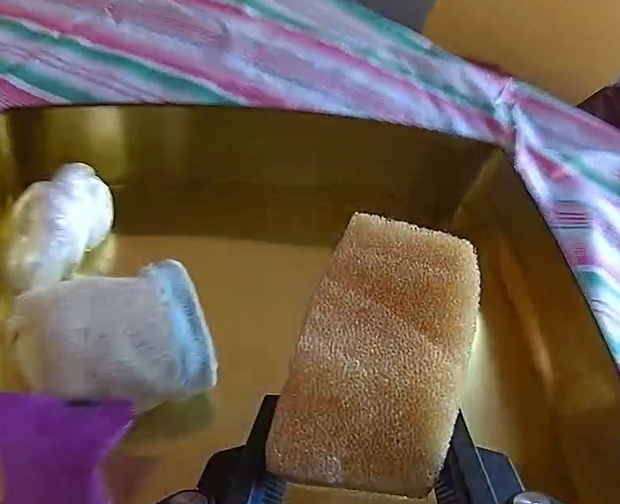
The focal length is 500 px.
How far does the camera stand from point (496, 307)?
0.851ft

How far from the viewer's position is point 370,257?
11.1cm

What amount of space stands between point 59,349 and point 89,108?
0.115 meters

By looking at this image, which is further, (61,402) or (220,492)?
(61,402)

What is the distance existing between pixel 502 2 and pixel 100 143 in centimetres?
80.1

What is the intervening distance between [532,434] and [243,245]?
0.569 feet

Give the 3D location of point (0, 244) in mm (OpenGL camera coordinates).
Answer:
(-150, 5, -207)

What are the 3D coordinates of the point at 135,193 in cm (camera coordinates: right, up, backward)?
(-9.1, 3.1, -24.8)

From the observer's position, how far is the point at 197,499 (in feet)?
0.249

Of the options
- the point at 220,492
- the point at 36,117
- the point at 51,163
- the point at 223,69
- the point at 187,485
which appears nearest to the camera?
the point at 220,492

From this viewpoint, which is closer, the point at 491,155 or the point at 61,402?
the point at 61,402

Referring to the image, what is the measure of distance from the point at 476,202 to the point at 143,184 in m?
0.191

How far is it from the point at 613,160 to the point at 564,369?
275 mm

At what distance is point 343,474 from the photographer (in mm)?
87

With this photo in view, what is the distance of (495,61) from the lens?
83.3 centimetres

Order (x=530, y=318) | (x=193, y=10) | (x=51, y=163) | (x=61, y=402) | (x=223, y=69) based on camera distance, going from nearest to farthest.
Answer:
1. (x=61, y=402)
2. (x=51, y=163)
3. (x=530, y=318)
4. (x=223, y=69)
5. (x=193, y=10)

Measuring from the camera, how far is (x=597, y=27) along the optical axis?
2.409ft

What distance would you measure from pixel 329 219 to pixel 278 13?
0.737ft

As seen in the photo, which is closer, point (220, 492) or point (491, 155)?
point (220, 492)

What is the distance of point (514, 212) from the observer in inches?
10.33

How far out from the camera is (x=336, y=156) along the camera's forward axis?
0.859 ft

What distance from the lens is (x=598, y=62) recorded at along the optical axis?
0.772 meters

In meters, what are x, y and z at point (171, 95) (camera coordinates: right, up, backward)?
(-0.090, 0.100, -0.302)
